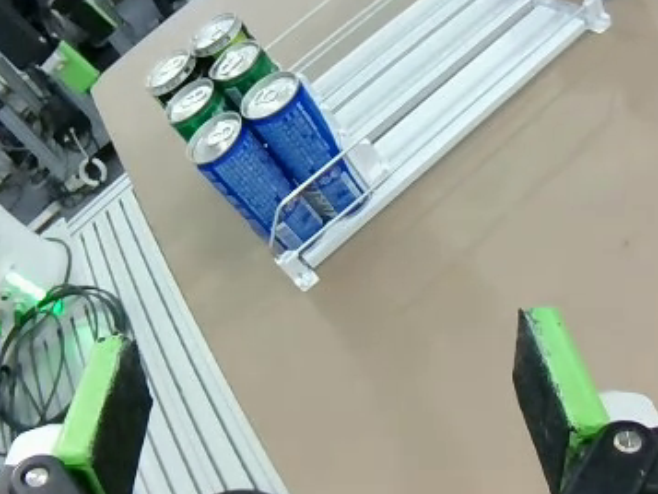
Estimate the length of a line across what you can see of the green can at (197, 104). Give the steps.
Physical size: about 4.8 cm
Opposite edges: (171, 125), (216, 90)
Size in the image = sqrt((216 - 171)^2 + (125 - 90)^2) = 57 px
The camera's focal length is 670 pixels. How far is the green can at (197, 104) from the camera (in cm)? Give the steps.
Depth = focal length * physical size / size in the image = 670 * 4.8 / 57 = 56.4 cm
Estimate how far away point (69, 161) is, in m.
2.694
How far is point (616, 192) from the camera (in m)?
0.479
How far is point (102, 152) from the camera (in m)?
2.700
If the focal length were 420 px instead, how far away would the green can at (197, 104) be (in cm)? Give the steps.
Depth = focal length * physical size / size in the image = 420 * 4.8 / 57 = 35.4 cm
